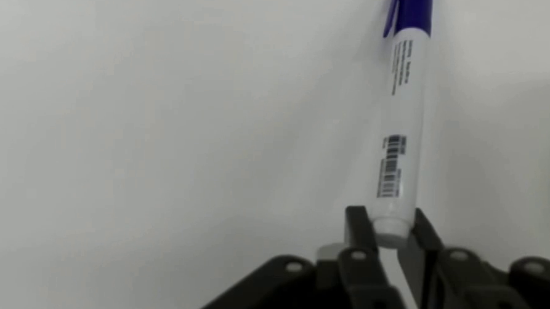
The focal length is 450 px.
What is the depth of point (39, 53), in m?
0.226
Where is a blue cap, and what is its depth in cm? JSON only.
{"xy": [417, 7], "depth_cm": 19.1}
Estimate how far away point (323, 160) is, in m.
0.230
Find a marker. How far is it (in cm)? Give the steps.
Location: (404, 116)
Endpoints: (381, 107), (424, 111)
Apparent size = sqrt((424 - 381)^2 + (111 - 107)^2) = 43 px
Real size: about 1.6 cm
Depth = focal length * real size / apparent size = 450 * 1.6 / 43 = 16.7 cm
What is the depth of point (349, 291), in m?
0.106
